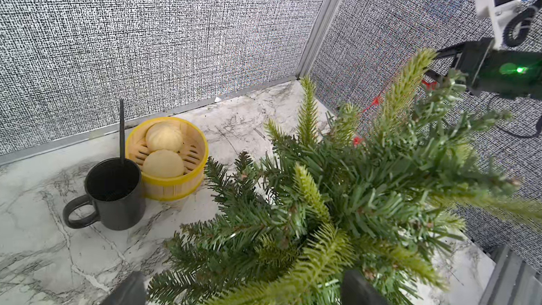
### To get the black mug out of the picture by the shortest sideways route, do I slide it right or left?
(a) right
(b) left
b

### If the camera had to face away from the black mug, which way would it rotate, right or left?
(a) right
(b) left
a

